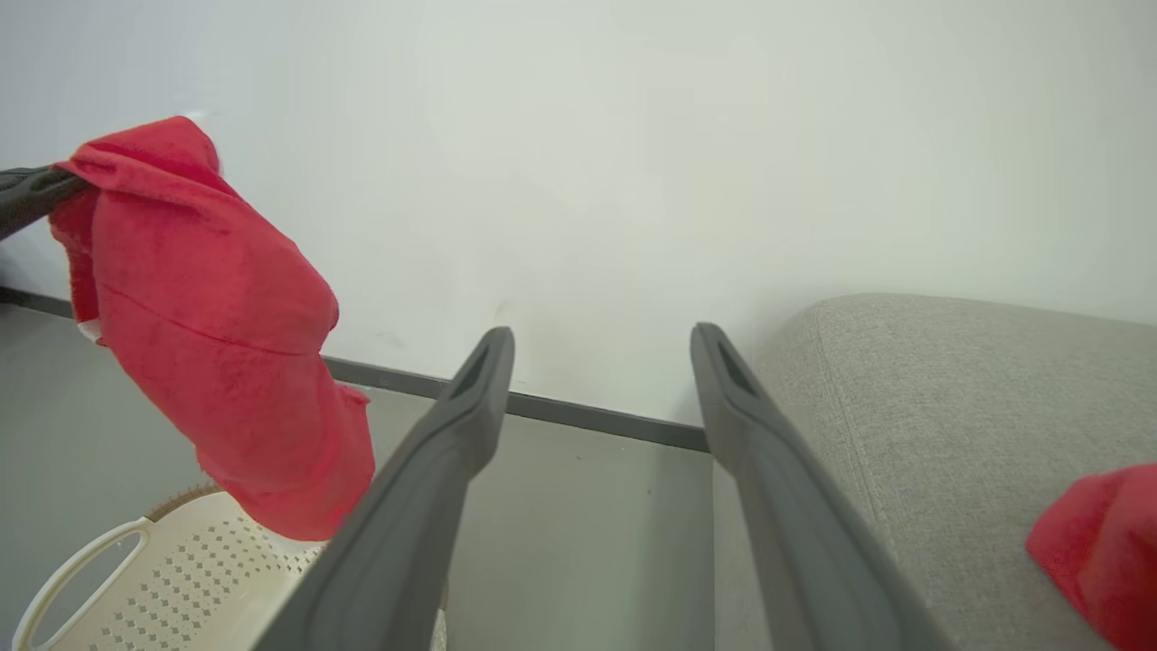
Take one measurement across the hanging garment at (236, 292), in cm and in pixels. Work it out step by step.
Physical size ≈ 10.2 cm
Edge pixels: (134, 382), (294, 242)
Size in pixels = sqrt((294 - 134)^2 + (382 - 242)^2) = 213 px
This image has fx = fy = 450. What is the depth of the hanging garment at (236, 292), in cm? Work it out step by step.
Depth = focal length * physical size / size in pixels = 450 * 10.2 / 213 = 21.5 cm
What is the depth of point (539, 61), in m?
0.36
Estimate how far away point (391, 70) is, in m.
0.39
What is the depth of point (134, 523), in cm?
34.7
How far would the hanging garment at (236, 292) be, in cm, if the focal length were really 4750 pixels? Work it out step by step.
Depth = focal length * physical size / size in pixels = 4750 * 10.2 / 213 = 227.5 cm
